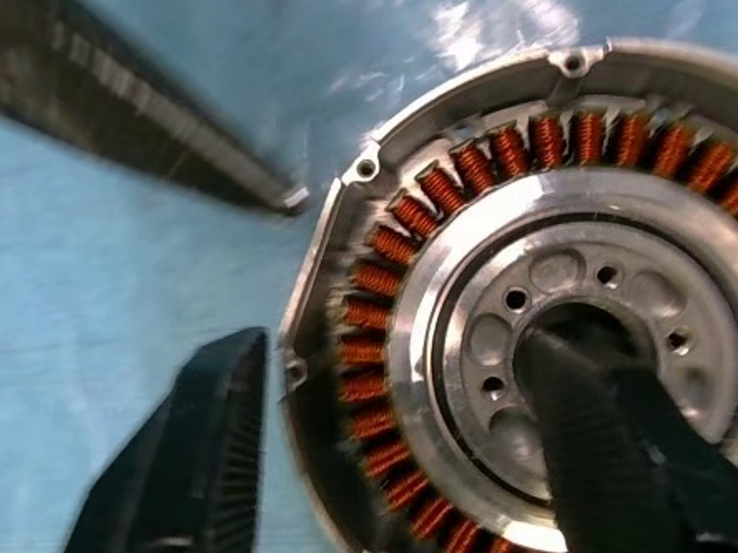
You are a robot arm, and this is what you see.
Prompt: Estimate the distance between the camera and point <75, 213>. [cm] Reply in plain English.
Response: Point <75, 213> lies at roughly 14.1 centimeters from the camera.

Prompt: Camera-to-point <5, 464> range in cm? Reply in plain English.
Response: From where the picture was taken, point <5, 464> is about 14.5 centimeters away.

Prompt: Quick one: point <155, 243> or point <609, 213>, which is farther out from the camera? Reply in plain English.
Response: Checking point <609, 213> against point <155, 243>, the farther from the camera turns out to be point <155, 243>.

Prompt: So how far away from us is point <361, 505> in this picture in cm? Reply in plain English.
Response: By my estimate, point <361, 505> is 10.7 centimeters from the camera.

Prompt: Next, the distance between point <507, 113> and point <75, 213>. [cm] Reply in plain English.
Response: Between point <507, 113> and point <75, 213>, the distance is 9.3 centimeters.

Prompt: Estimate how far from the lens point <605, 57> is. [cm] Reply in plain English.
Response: Along the camera's viewing axis, point <605, 57> is 10.1 centimeters out.

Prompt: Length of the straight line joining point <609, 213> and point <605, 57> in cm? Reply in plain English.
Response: The straight-line distance between point <609, 213> and point <605, 57> is 2.4 centimeters.

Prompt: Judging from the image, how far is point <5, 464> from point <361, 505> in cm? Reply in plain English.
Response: The real-world distance between point <5, 464> and point <361, 505> is approximately 9.1 centimeters.

